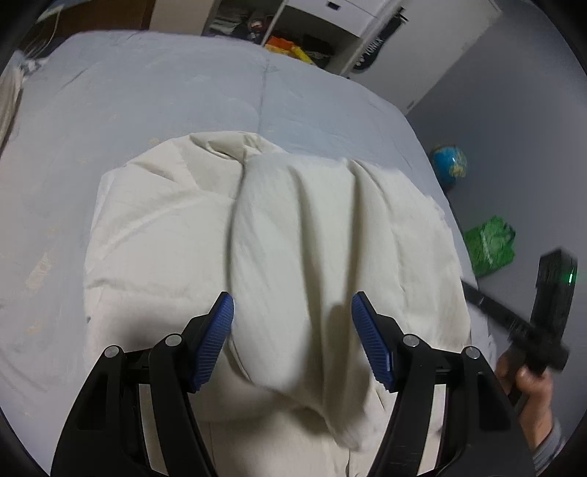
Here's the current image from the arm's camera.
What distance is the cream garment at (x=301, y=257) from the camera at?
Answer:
15.4 centimetres or so.
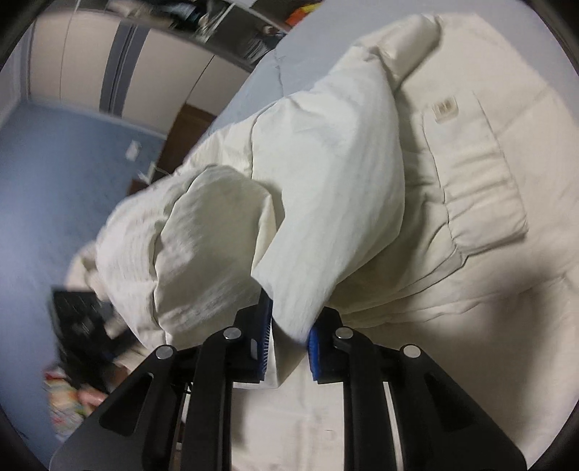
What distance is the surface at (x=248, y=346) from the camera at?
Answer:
7.3 centimetres or so.
